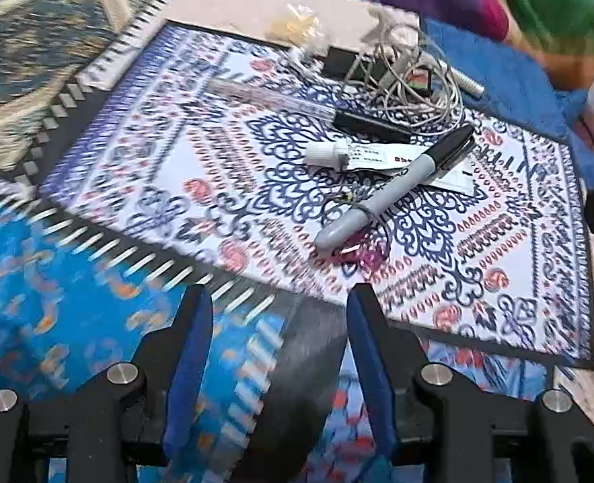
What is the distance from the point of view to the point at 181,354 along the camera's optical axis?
8.9 centimetres

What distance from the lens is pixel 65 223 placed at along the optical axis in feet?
0.612

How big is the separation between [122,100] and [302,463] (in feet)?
0.741

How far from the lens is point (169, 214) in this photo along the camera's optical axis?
0.198m

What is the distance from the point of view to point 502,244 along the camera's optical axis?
21.6 cm

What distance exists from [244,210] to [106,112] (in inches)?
4.29

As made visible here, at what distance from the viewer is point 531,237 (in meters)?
0.221

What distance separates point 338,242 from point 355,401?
0.073 metres

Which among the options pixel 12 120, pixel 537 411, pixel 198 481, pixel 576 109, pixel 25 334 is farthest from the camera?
pixel 576 109

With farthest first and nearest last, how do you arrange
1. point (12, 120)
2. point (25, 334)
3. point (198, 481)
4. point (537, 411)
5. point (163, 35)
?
point (163, 35)
point (12, 120)
point (198, 481)
point (25, 334)
point (537, 411)

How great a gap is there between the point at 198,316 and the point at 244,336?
7.4 centimetres

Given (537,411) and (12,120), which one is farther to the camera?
(12,120)

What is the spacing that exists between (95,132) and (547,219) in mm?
283

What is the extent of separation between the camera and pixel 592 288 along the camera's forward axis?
0.210 m

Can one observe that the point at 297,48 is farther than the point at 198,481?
Yes

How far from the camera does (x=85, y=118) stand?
21.8 cm

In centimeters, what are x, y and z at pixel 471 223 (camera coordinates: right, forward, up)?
(9.9, 22.0, 0.9)

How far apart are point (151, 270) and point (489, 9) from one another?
0.389 metres

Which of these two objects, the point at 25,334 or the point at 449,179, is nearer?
the point at 25,334

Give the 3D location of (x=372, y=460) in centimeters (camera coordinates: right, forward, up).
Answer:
(3.5, 17.0, -10.2)

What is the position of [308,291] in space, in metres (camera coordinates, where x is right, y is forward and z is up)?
(0.005, 0.190, -0.023)

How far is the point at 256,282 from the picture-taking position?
0.619ft

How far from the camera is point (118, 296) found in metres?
0.176
